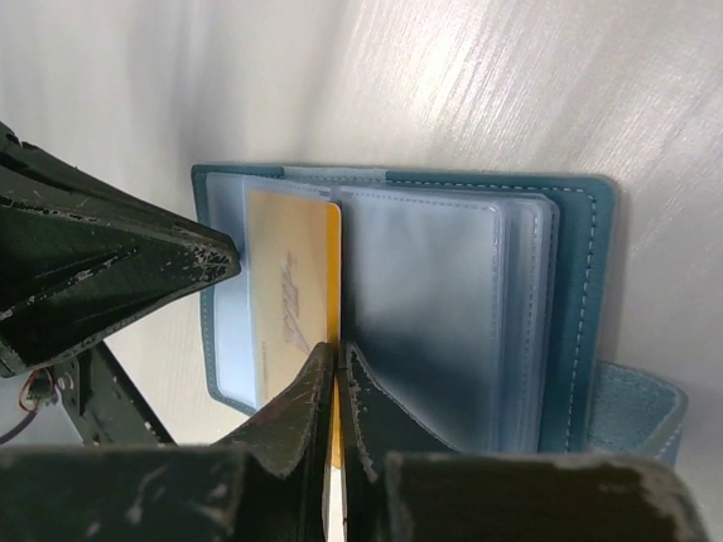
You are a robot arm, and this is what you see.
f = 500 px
Q: Say whether the point at (692, 335) is located less than 0.05 metres from the camera that shot this.
A: No
Q: camera to the point at (581, 390) distance pls
In meters, please. Number only.
A: 0.111
Q: how far the point at (597, 367) from the point at (215, 72)
In meters, please. Number only.
A: 0.159
